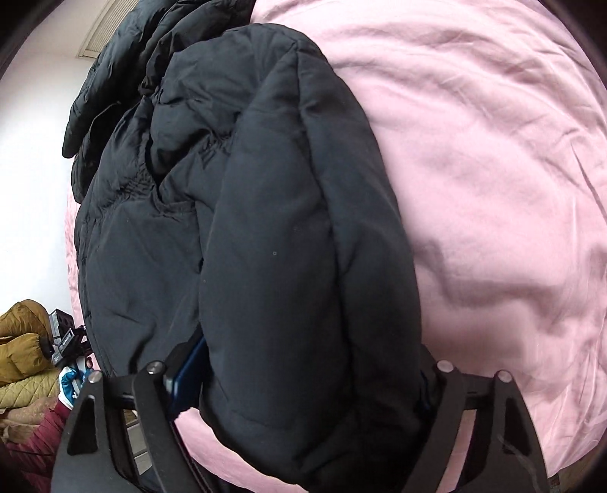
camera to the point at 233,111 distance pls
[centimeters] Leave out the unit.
11.5

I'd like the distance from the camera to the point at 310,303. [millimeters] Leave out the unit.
62

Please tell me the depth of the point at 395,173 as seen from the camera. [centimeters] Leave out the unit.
10.6

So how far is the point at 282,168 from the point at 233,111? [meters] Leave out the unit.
0.085

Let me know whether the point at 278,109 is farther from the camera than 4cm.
yes

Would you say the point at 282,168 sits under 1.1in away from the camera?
no

